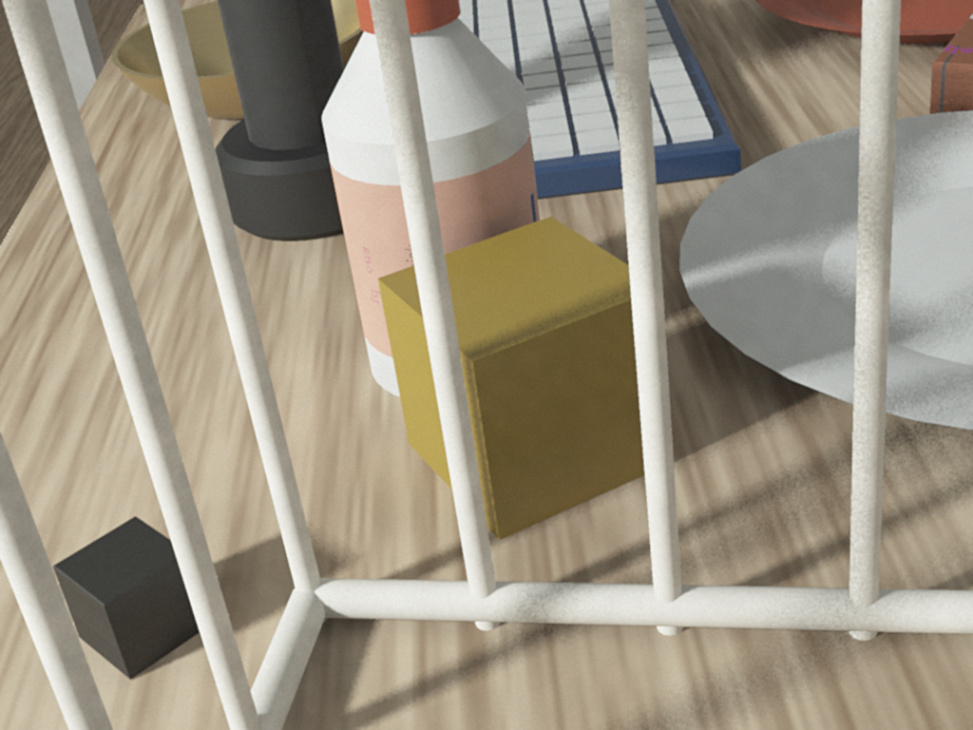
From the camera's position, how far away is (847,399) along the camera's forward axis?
1.257ft

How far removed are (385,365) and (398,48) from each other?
0.186 m

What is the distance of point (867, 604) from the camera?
317 millimetres

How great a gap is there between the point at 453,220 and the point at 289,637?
13.4 centimetres

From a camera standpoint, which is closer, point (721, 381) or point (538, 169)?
point (721, 381)

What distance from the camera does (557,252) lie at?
38.6 centimetres

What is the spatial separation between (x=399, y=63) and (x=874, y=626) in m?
0.170

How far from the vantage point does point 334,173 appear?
412mm

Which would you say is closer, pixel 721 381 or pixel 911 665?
pixel 911 665

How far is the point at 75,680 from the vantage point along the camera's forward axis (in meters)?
0.228

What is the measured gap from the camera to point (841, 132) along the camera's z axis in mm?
539

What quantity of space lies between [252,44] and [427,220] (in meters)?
0.266

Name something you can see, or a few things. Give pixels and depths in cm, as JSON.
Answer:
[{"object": "block", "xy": [528, 371], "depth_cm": 35.2}]

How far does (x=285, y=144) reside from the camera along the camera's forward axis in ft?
1.772

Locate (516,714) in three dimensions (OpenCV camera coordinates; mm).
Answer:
(7, 82, 317)

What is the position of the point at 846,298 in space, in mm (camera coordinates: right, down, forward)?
(119, -22, 450)

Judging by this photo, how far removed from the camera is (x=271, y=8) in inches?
20.11

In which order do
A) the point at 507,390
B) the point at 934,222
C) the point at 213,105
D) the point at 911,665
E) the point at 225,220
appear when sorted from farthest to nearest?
the point at 213,105 > the point at 934,222 > the point at 507,390 > the point at 911,665 > the point at 225,220
